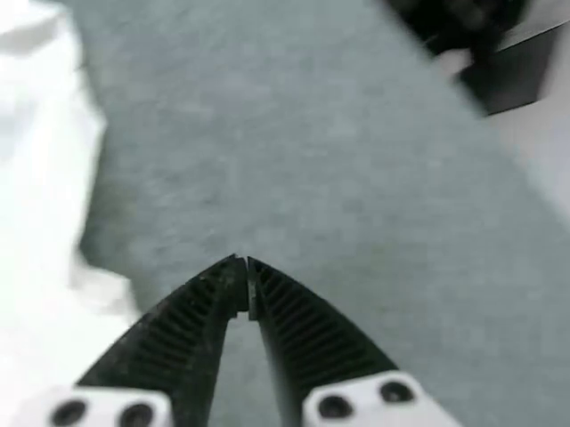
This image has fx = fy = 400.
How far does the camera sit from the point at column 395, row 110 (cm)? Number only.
29.4

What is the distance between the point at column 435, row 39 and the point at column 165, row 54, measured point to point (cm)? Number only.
72.8

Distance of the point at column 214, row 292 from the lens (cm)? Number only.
11.4

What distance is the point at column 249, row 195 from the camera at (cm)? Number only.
25.5

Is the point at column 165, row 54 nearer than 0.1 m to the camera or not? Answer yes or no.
No

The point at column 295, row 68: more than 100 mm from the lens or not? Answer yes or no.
Yes

